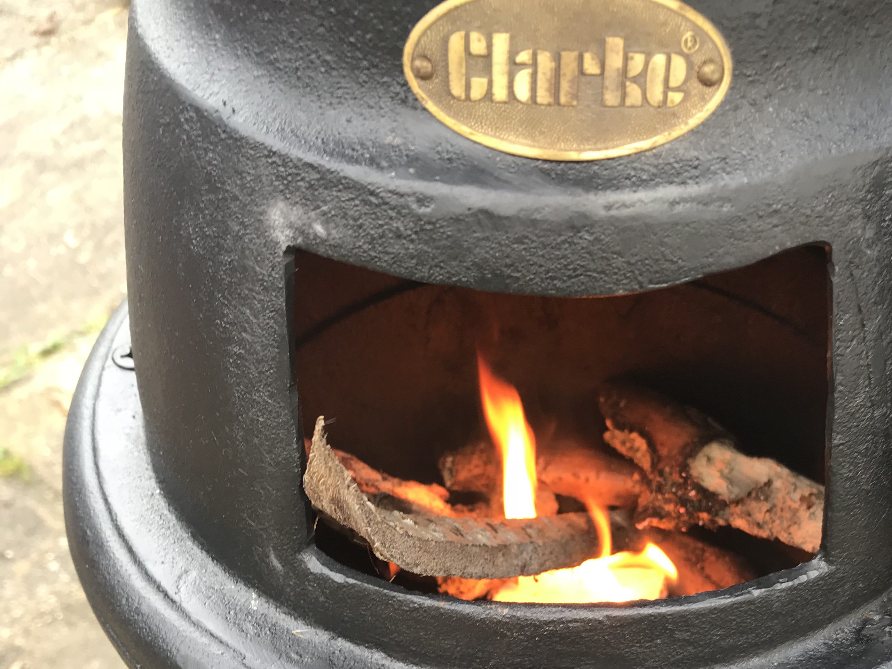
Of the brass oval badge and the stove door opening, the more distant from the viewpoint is the stove door opening.
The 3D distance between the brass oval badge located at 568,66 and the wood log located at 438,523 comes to 18.8 centimeters.
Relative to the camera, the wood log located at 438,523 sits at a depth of 70.4 centimeters.
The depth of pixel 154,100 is 61.3 centimeters.
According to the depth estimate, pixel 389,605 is 63.3 centimeters from the camera.
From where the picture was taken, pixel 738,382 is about 78.9 centimeters away.
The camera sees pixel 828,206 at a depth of 58.1 centimeters.
